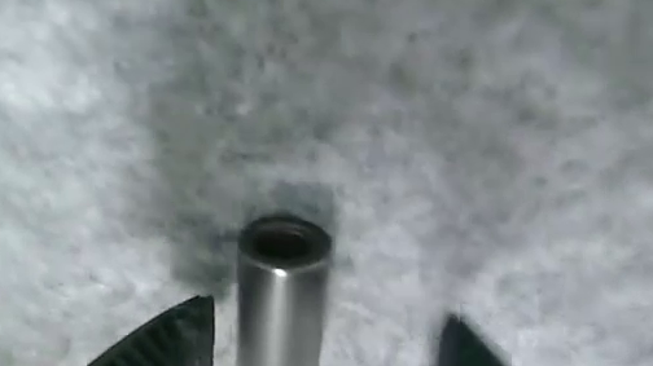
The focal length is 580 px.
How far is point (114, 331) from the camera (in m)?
0.13
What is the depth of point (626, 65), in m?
0.10
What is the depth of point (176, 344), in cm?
11.2
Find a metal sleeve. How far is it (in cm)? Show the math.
Pixel: (281, 300)
Edges: (237, 303), (325, 309)
Size in pixels = sqrt((325 - 237)**2 + (309 - 303)**2) = 88 px
True size ~ 1.7 cm
Distance = focal length * true size / size in pixels = 580 * 1.7 / 88 = 11.2 cm
